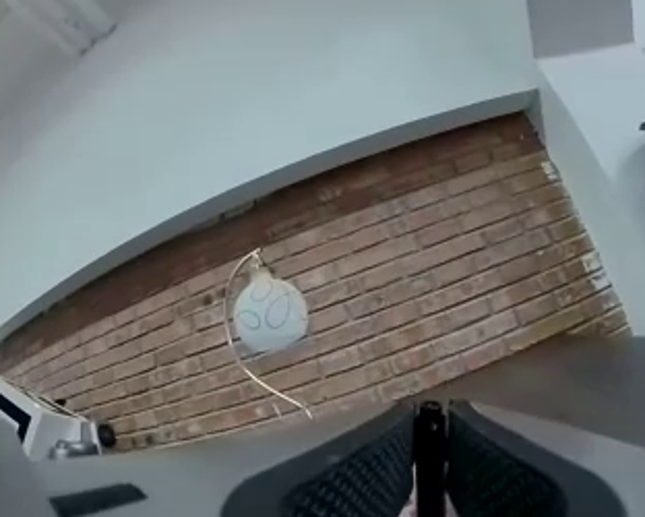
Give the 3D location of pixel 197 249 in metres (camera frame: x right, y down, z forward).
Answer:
(-0.417, -0.029, 1.083)

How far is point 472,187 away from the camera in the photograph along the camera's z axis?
81.2 centimetres

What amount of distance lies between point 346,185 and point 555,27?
0.778m

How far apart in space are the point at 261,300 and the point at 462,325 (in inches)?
19.90

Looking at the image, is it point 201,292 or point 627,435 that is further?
point 201,292

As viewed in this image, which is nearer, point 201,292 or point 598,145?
point 598,145

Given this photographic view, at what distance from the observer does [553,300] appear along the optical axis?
66.5 centimetres

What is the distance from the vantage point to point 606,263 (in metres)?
0.608

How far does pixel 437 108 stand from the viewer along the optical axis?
0.760 meters

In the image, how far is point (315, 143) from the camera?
0.857 metres

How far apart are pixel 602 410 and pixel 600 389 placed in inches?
2.44

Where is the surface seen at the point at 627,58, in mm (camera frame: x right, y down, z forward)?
(852, -629, 530)

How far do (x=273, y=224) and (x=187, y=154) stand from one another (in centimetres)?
36.9

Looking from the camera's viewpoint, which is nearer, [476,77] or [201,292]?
[476,77]

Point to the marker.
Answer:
[426,478]

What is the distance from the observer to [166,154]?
105.1 cm

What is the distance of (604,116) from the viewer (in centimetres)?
53.3

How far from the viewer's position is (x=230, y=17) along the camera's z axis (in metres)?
1.167
